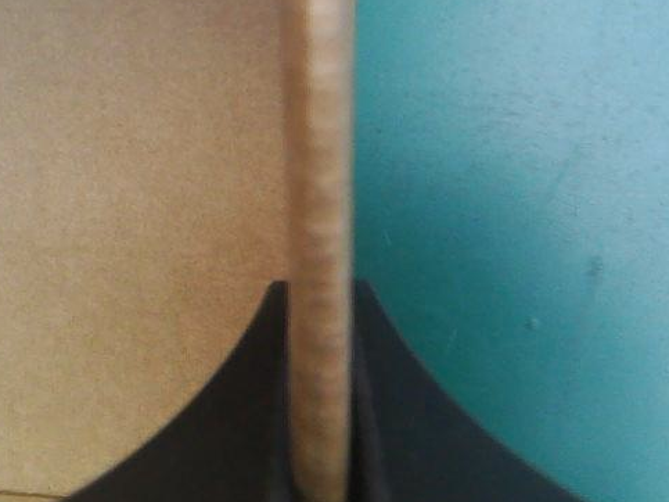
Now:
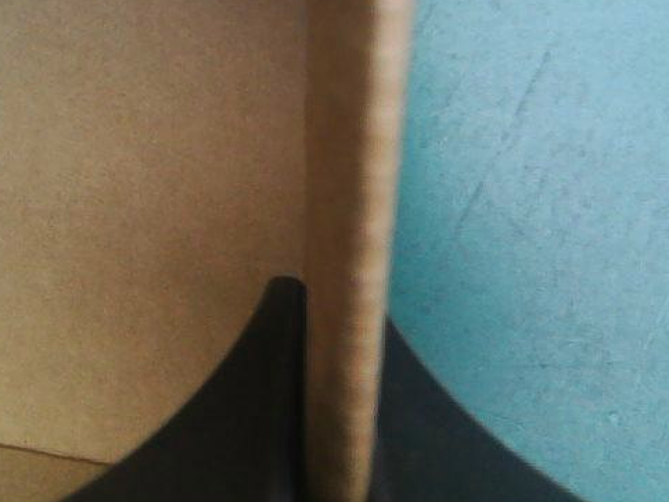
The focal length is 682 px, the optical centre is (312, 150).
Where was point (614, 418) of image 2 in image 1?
hidden
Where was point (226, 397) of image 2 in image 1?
on the gripper
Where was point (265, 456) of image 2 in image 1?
on the gripper
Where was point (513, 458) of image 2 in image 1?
on the gripper
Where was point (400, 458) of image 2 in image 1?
on the gripper
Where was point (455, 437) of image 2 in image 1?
on the gripper
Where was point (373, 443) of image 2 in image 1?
on the gripper
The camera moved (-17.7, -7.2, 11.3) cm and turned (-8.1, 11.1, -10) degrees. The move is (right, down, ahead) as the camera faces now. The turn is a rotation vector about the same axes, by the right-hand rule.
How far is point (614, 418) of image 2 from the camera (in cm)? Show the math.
Same point in image 1: hidden, so can't triangulate
Depth by eye ~ 23.5 cm
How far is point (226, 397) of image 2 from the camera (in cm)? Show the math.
Same point in image 1: it moves with the camera, so can't triangulate
Depth by eye ~ 8.1 cm
